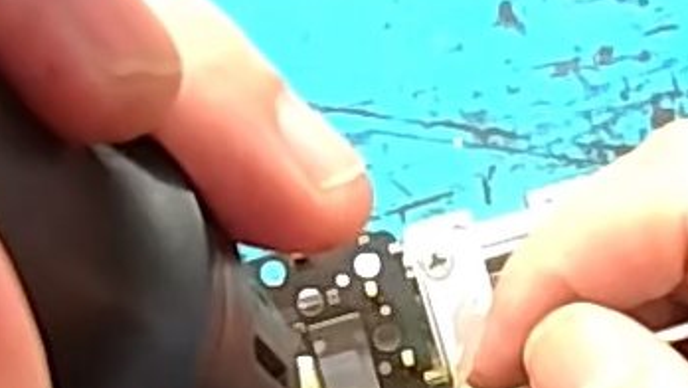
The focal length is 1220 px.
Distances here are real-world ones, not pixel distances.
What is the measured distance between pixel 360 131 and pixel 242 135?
0.150 m

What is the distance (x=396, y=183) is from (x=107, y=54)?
16.9cm

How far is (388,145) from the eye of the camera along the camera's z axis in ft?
0.823

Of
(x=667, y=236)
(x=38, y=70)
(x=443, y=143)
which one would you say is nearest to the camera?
(x=38, y=70)

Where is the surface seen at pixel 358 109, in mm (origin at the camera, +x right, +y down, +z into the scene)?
(3, -17, 252)

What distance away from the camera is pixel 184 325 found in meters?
0.095

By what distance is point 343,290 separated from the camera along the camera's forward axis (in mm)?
219

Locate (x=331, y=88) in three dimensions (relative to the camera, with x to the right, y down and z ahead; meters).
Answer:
(-0.003, -0.022, 0.253)

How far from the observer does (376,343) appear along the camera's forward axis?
217 mm

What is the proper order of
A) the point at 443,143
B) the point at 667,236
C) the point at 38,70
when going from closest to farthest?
the point at 38,70
the point at 667,236
the point at 443,143

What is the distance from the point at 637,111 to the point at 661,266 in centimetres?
9.6

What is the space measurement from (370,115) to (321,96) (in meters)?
0.011

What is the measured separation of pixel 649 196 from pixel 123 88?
94 mm

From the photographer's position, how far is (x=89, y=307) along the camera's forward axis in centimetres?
8.7

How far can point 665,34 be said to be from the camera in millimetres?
253

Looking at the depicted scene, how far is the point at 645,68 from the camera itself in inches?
9.94

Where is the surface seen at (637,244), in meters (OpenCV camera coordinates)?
(0.039, 0.007, 0.160)

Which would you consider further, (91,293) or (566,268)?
(566,268)

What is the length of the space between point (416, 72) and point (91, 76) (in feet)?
0.573

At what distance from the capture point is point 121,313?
0.089 m

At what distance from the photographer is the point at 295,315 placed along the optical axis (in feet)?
0.717

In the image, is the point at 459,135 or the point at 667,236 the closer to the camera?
the point at 667,236
